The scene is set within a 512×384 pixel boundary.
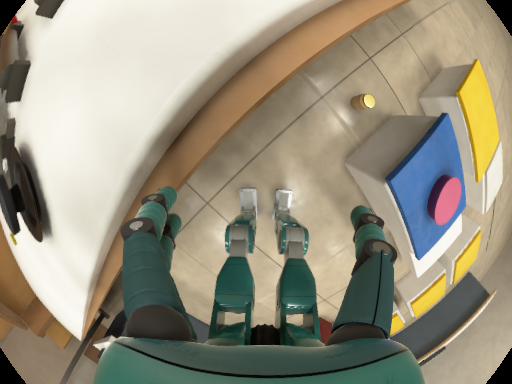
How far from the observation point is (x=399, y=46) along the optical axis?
0.632 metres

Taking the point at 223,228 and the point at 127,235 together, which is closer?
the point at 127,235

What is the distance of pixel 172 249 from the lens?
0.334ft

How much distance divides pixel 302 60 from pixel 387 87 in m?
1.129

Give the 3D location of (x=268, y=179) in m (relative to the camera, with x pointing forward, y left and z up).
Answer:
(1.004, -0.070, 0.070)

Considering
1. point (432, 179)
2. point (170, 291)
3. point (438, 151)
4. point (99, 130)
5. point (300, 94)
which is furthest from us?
point (300, 94)

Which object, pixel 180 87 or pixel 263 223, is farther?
pixel 263 223

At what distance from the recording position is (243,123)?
0.902 meters

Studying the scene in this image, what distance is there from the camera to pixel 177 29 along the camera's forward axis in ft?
0.252

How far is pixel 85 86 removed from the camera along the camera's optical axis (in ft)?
0.286

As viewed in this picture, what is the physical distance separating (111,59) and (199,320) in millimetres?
2213

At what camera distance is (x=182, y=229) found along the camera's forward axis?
1152 mm

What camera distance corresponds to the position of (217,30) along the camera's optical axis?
0.078 m

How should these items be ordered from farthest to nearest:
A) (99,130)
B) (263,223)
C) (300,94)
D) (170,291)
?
1. (263,223)
2. (300,94)
3. (99,130)
4. (170,291)

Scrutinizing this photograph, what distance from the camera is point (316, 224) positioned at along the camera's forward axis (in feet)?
3.583

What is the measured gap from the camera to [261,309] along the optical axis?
143.9 centimetres

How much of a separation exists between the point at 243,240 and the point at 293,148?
0.580 meters

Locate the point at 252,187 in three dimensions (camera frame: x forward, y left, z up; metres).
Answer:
(1.025, 0.020, 0.026)

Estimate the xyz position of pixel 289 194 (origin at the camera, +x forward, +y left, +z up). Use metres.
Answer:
(1.004, -0.189, -0.014)

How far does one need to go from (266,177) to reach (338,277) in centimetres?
103.4

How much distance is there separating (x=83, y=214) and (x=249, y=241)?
508 mm
